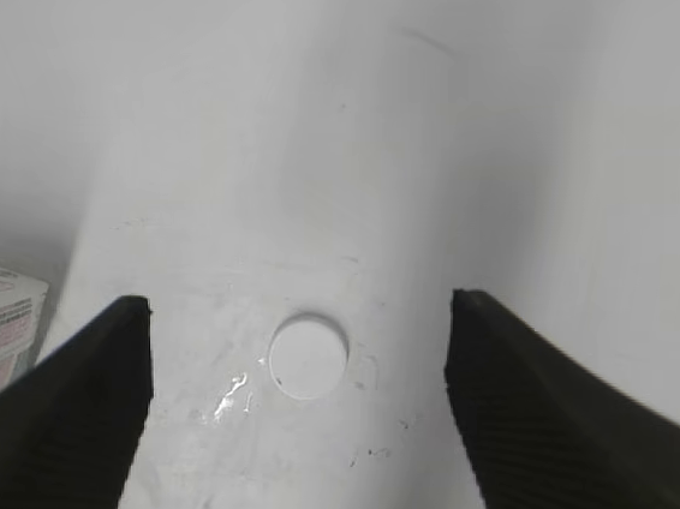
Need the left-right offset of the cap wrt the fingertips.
Right: 6 millimetres
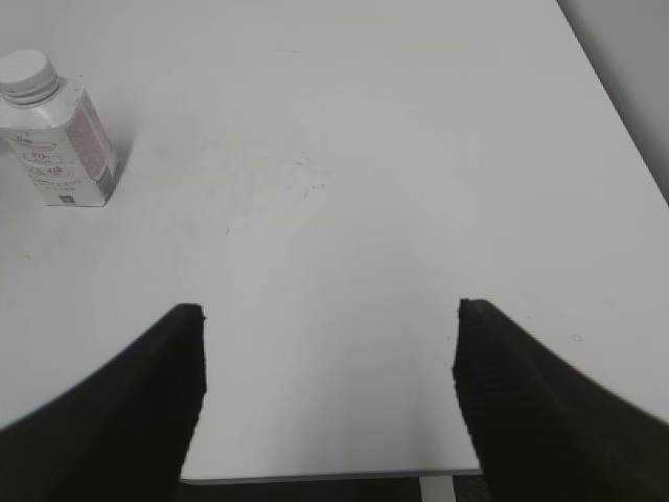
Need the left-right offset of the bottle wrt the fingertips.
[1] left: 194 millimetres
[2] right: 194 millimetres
[1] left: 194 millimetres
